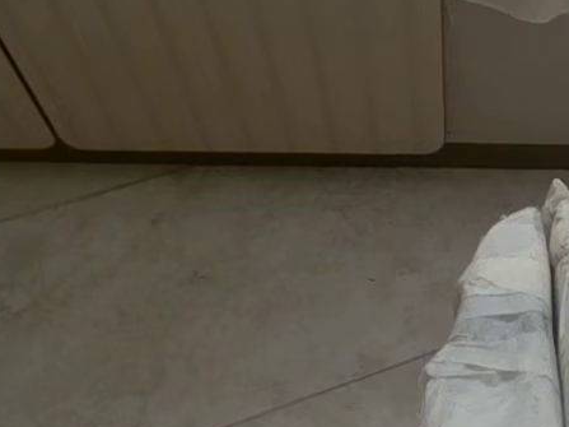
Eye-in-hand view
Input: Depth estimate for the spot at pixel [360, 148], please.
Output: 92.6 centimetres
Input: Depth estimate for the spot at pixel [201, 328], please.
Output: 87.4 centimetres
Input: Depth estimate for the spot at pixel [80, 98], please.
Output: 93.1 centimetres
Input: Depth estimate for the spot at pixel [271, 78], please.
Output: 86.0 centimetres
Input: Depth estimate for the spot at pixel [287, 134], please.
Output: 93.1 centimetres
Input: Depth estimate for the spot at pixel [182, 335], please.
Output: 87.1 centimetres
